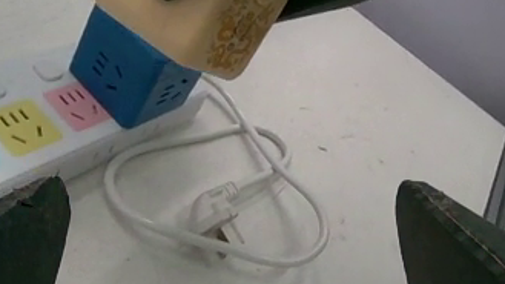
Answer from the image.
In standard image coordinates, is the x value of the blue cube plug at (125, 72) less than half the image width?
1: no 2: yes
2
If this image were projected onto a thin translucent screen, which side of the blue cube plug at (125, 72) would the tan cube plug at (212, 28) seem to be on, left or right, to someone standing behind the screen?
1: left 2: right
1
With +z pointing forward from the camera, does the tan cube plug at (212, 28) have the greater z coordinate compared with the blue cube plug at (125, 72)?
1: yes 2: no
2
